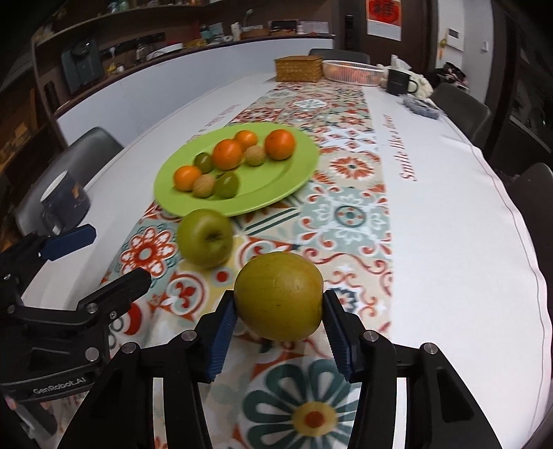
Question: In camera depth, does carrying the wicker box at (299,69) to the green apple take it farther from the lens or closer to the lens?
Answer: Closer

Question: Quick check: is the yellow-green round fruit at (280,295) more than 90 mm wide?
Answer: No

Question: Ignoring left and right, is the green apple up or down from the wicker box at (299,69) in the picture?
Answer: Down

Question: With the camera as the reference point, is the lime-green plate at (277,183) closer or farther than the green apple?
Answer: Farther

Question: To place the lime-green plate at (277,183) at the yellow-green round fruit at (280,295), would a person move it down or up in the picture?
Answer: Down

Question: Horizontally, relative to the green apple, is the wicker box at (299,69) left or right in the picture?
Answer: Right

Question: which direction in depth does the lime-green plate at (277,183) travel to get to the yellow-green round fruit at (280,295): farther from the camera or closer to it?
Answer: Closer

